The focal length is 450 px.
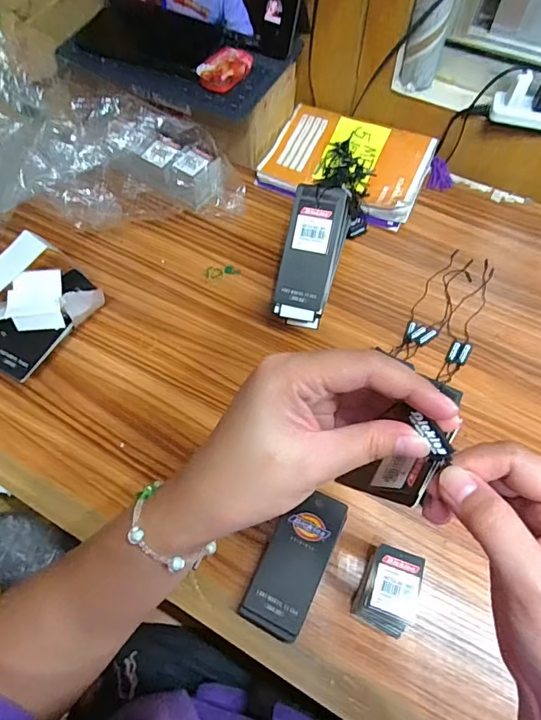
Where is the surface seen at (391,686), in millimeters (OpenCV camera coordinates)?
(96, 260, 358)

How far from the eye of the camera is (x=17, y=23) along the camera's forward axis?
20.37 inches

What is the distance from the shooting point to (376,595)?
0.364m

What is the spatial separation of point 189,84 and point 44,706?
1.938 ft

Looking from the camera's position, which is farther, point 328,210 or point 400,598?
point 328,210

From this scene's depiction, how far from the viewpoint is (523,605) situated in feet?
0.563

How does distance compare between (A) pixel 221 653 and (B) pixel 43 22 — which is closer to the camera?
(A) pixel 221 653

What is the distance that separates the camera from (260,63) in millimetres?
534

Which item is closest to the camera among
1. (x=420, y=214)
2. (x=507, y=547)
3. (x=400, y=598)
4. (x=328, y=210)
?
(x=507, y=547)

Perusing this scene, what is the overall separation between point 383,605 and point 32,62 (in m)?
0.690

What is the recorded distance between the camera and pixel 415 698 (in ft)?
1.161

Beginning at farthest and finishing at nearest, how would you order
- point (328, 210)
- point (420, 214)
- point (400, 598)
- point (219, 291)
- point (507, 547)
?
point (420, 214) > point (219, 291) > point (328, 210) > point (400, 598) > point (507, 547)

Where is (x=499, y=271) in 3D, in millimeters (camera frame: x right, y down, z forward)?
(274, -105, 539)

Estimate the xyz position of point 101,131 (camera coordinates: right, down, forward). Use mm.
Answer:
(-199, -269, 532)

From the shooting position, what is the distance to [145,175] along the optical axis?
57.5cm

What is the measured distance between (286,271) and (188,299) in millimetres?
132

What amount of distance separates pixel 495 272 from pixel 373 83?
29.1 cm

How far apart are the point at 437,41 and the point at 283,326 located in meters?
0.387

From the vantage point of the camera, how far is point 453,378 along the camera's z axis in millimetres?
474

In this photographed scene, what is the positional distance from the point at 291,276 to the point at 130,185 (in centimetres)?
21.4

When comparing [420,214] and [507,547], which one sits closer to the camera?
[507,547]

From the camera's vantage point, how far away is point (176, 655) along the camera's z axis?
456 millimetres

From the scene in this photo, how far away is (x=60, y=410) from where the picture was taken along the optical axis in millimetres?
464
